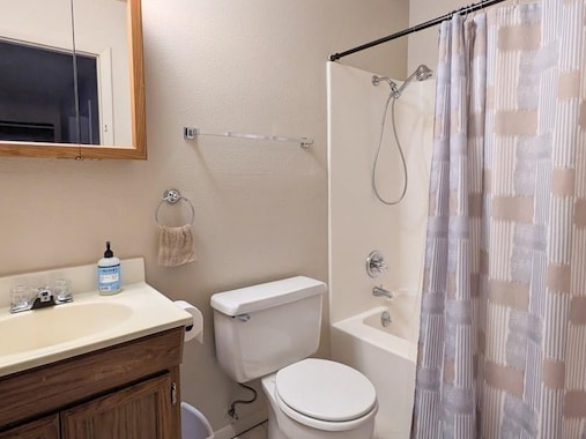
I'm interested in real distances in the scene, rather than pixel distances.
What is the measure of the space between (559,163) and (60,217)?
1.71 m

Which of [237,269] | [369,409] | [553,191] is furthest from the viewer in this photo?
[237,269]

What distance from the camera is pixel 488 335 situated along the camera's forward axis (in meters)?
1.48

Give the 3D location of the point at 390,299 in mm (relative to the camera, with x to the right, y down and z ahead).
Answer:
(631, 514, 2397)

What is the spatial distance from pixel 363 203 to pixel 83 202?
147 centimetres

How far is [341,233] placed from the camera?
2173 millimetres

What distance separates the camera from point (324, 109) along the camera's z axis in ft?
6.67

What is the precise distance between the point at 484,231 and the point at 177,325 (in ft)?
3.93

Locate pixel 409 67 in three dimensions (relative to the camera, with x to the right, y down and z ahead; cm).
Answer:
(81, -105, 245)

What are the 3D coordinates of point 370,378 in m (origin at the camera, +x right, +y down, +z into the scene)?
(0.42, 0.85, 2.02)

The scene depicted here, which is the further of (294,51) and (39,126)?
(294,51)

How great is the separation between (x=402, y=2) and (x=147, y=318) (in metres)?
2.43

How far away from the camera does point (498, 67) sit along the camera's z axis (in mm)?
1349

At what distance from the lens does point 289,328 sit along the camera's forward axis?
5.76 ft

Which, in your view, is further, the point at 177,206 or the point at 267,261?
the point at 267,261

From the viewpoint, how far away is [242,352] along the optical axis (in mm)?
1639

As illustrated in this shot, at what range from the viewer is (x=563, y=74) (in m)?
1.14

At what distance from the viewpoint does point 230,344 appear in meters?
1.64

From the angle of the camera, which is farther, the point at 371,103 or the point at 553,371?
the point at 371,103

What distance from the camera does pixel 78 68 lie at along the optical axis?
1318 millimetres

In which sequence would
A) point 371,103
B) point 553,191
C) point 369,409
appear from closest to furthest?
1. point 553,191
2. point 369,409
3. point 371,103

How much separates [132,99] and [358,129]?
4.19ft

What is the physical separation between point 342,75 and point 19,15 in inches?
57.2
